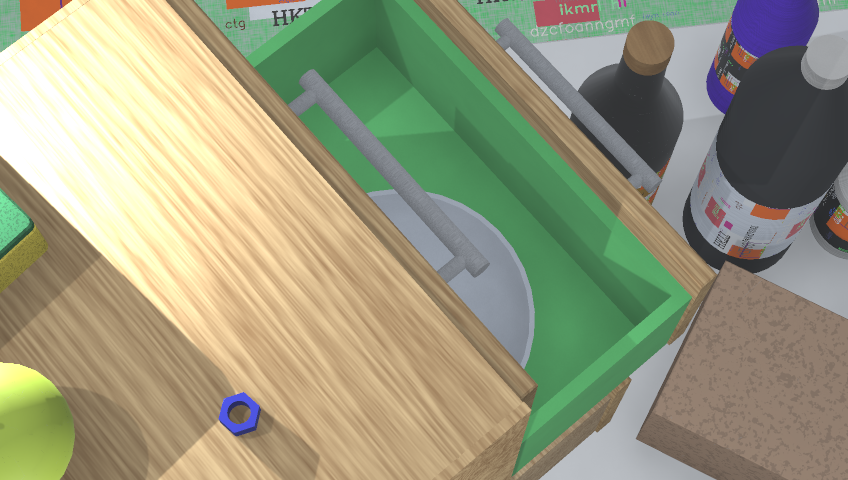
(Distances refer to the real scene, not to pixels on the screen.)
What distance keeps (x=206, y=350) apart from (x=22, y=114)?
145 millimetres

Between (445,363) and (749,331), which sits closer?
(445,363)

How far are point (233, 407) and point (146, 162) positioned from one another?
0.405ft

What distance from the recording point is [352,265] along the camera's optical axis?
2.502 ft

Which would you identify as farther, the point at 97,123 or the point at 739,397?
the point at 739,397

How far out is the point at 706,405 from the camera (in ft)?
3.877

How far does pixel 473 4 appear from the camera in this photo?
2091mm

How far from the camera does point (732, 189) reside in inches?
46.20

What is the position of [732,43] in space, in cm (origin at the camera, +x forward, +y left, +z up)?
(126.1, -23.1, 14.7)

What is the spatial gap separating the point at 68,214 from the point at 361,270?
0.137 metres

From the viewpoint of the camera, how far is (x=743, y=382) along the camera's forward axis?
1.187 m

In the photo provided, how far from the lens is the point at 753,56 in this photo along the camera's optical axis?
1247 millimetres

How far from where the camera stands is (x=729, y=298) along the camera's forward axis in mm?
1206

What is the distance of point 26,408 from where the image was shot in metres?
0.687

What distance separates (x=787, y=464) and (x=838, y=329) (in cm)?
10.6

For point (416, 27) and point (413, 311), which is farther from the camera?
point (416, 27)

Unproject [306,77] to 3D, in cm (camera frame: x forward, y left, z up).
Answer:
(85.9, 6.0, 8.3)
